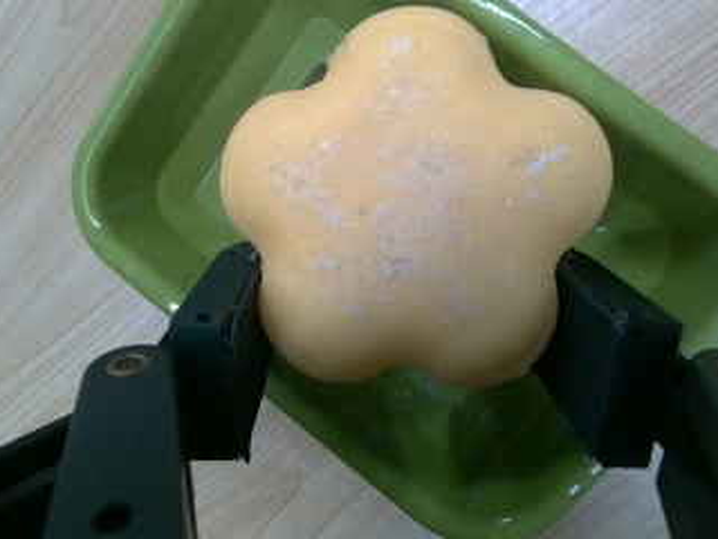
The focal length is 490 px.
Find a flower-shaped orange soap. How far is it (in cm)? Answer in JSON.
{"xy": [418, 174], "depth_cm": 6.9}
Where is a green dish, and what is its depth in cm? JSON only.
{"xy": [470, 454], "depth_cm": 12.0}
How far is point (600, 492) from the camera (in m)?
0.129
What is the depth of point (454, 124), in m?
0.068
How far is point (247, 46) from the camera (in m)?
0.112
